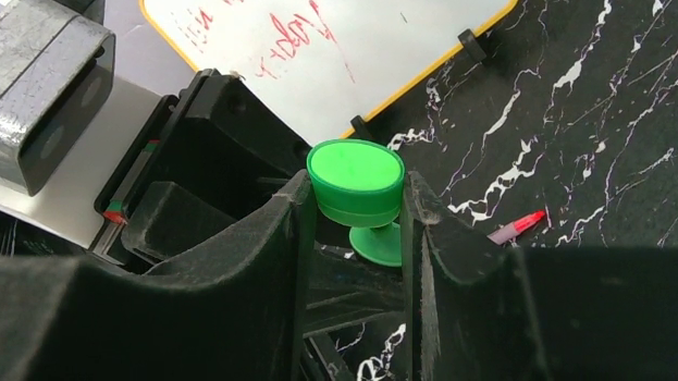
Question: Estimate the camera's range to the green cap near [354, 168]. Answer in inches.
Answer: I'd estimate 4.9 in.

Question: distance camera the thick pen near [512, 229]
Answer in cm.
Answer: Around 38.0 cm.

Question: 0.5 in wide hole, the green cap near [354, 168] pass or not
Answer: no

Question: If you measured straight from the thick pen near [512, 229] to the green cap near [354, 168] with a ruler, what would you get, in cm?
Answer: The distance is about 28.7 cm.

